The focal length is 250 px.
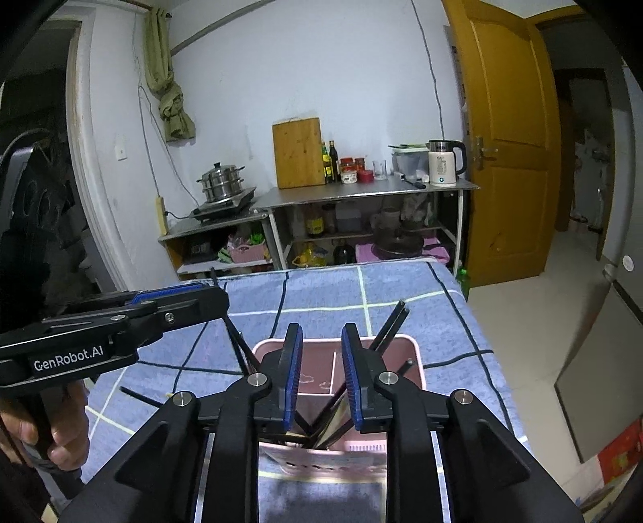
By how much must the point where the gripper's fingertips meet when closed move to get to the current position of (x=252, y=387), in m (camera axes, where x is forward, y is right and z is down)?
(-0.056, -0.023, 0.002)

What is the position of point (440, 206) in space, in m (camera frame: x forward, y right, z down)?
(1.476, 0.807, -0.425)

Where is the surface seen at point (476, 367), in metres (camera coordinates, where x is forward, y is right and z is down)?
(0.280, 0.224, 0.137)

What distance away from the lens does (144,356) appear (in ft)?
1.336

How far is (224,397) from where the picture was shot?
68 millimetres

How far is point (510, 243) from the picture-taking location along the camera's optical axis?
1.273 metres

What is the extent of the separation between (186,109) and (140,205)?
808 millimetres

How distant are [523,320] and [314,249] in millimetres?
1463

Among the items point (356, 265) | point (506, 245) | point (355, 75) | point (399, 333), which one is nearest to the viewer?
point (399, 333)

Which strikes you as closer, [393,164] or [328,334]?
[328,334]

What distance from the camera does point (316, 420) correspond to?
0.199 metres

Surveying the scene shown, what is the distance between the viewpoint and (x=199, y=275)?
1543 mm

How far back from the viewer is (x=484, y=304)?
1286 mm

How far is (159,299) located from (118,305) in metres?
0.058

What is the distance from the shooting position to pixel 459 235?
1.199 m

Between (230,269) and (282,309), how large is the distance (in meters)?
1.005

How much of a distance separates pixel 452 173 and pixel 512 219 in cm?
60.4

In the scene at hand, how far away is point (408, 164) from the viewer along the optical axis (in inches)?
49.67

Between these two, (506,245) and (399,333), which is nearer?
(399,333)

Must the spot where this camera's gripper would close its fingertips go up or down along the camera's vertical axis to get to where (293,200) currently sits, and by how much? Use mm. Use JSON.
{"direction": "up", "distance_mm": 385}

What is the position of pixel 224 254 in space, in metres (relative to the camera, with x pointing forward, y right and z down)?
(1.381, -0.555, -0.093)

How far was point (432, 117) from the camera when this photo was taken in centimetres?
125.8

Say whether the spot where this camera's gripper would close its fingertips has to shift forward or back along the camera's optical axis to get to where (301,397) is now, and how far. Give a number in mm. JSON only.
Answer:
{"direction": "forward", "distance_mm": 63}

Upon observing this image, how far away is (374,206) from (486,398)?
1434 millimetres

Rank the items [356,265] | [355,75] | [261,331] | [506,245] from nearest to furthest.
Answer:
1. [261,331]
2. [356,265]
3. [355,75]
4. [506,245]

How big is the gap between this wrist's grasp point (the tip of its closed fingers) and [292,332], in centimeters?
2.2

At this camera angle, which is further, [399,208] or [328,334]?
[399,208]
